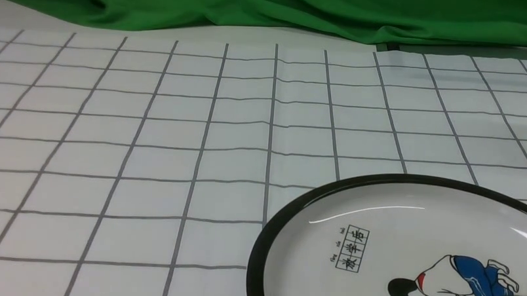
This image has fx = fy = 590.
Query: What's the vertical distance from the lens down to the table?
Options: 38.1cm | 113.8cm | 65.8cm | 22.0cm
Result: 22.0cm
